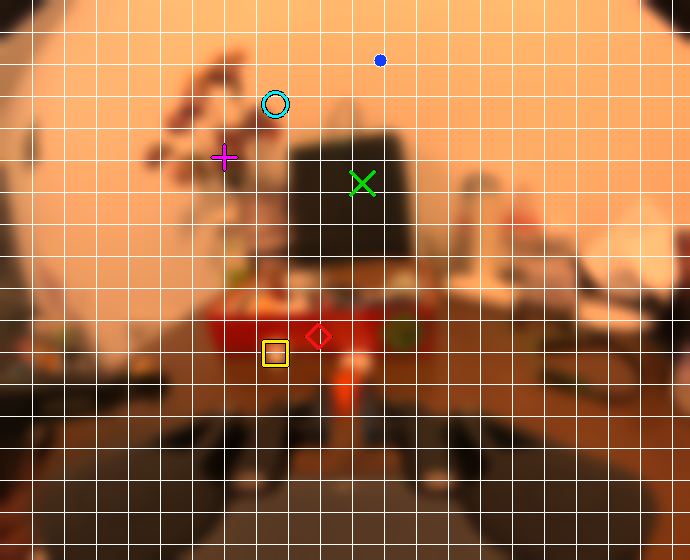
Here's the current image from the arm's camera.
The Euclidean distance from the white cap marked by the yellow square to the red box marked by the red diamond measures 6.7 centimeters.
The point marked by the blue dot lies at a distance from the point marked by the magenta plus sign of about 41.9 centimeters.
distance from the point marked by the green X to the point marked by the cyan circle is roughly 34.6 centimeters
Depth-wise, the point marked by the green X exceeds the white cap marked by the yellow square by 18.6 centimeters.
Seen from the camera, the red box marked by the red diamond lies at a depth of 41.6 centimeters.
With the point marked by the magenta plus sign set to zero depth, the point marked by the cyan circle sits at 11.3 centimeters.
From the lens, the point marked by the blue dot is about 57.3 centimeters away.
